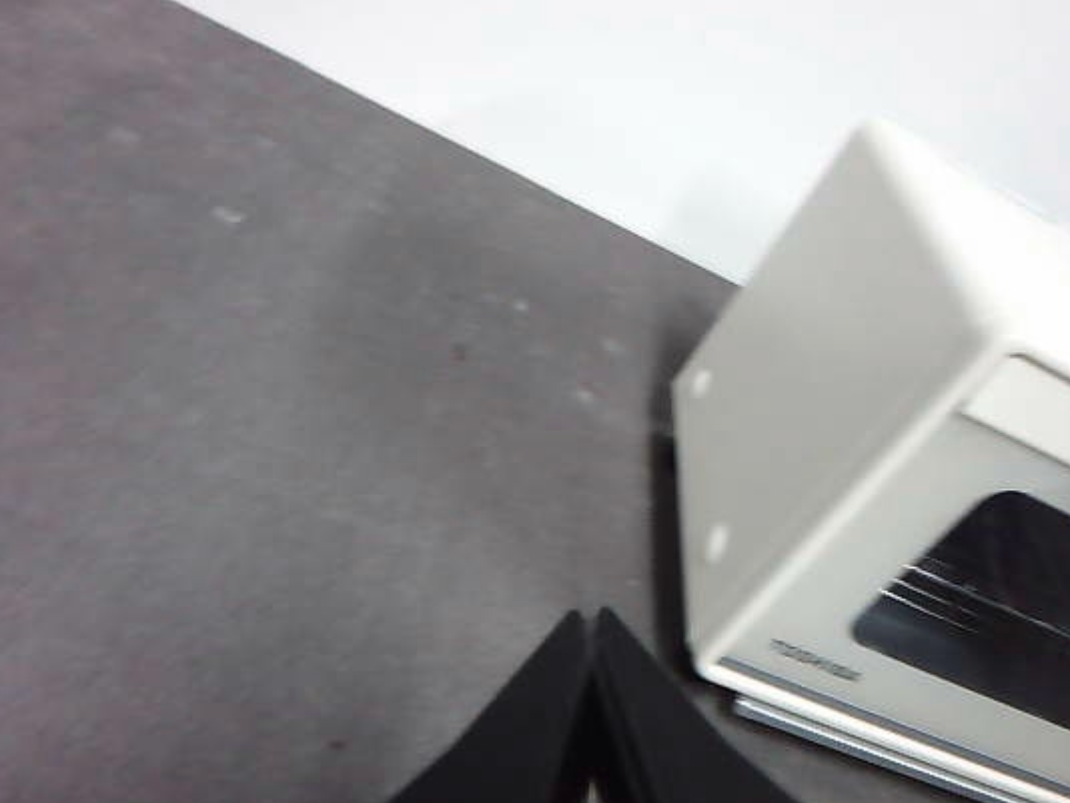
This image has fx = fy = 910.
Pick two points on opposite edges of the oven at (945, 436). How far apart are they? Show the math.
Physical size ≈ 26.9 cm
Opposite edges: (945, 167), (945, 787)
Size in the image = 787 − 167 = 620 px
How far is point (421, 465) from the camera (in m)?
0.418
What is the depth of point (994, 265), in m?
0.308
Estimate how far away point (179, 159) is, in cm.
51.3
